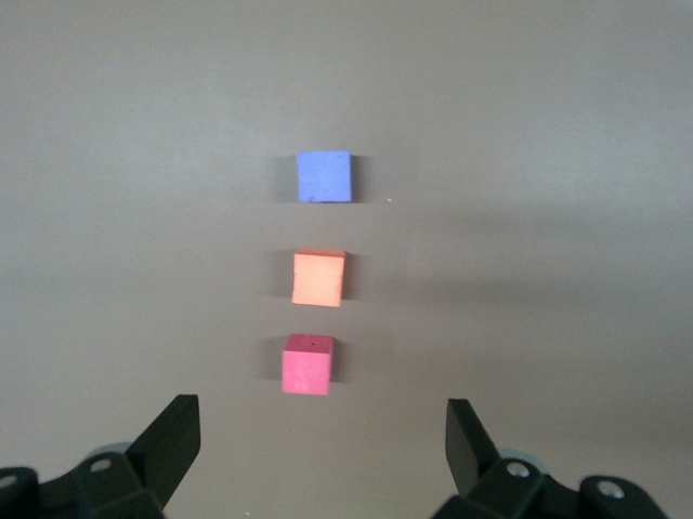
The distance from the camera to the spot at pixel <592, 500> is 0.09 meters.
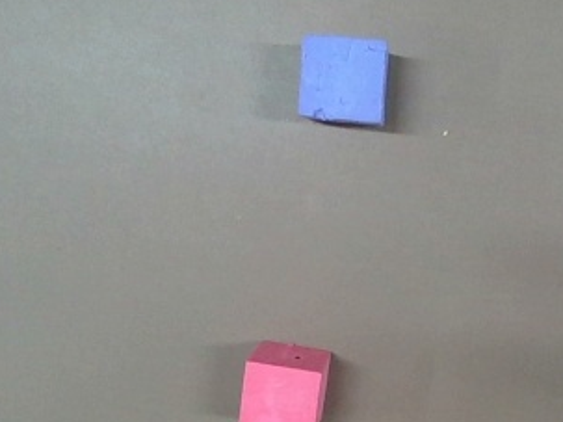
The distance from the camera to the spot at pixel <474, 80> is 0.57 meters.
